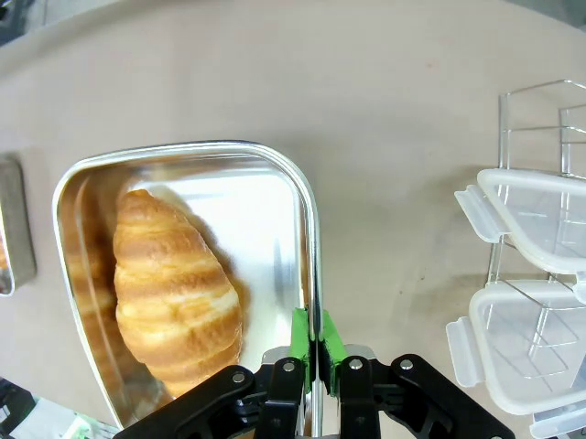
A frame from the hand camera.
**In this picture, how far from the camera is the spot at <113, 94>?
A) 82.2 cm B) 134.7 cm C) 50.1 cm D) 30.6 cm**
D)

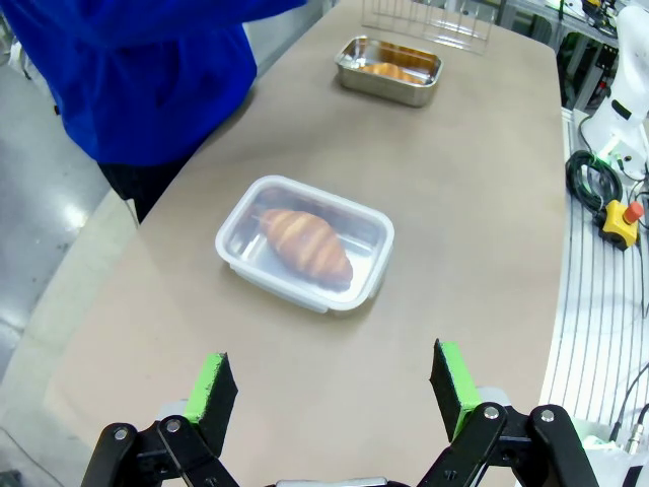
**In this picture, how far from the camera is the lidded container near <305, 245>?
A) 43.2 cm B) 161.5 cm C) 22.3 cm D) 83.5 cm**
A)

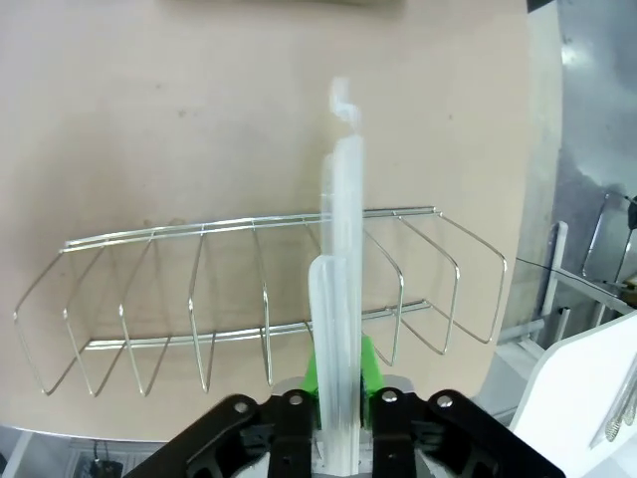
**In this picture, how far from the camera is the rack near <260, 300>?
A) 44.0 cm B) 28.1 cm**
B)

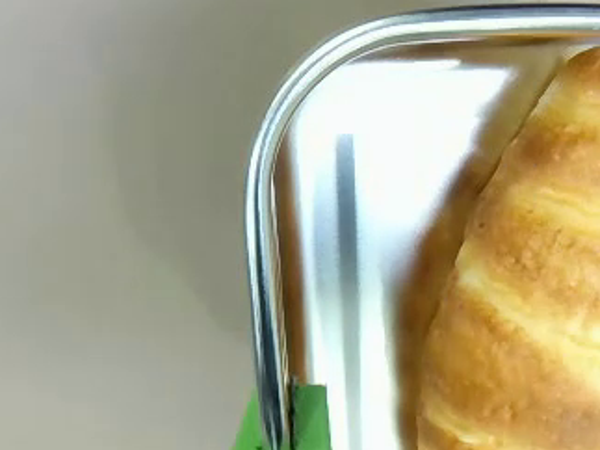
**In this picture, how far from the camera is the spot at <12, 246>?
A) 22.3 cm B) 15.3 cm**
A)

